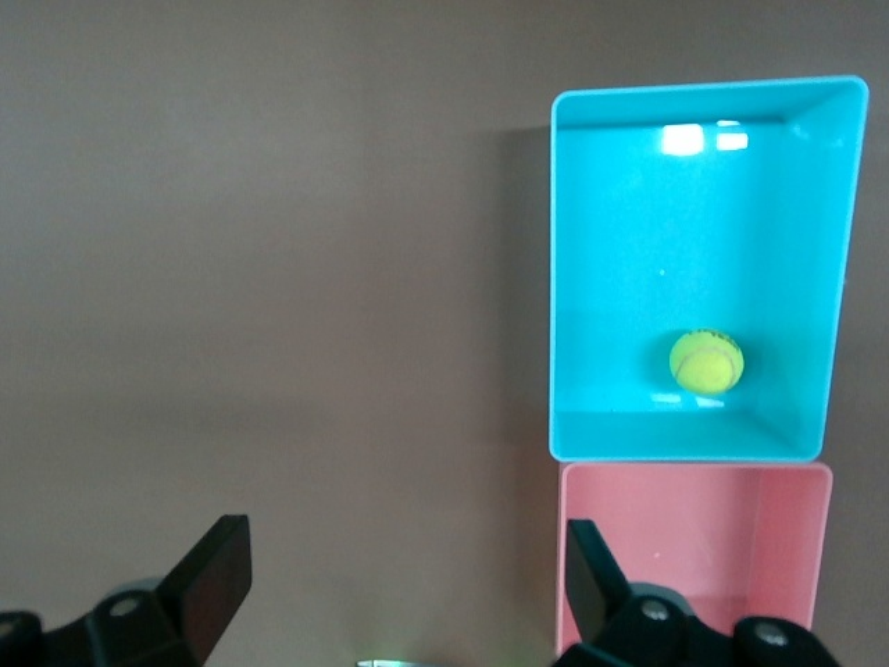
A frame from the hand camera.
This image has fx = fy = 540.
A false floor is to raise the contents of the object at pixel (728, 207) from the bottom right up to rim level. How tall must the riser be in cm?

9.2 cm

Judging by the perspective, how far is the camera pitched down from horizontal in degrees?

77 degrees

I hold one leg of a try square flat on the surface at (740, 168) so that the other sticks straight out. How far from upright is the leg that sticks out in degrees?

1 degree

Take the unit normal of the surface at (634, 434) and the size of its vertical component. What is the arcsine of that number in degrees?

4 degrees

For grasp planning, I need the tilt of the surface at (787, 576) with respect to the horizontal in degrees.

85 degrees

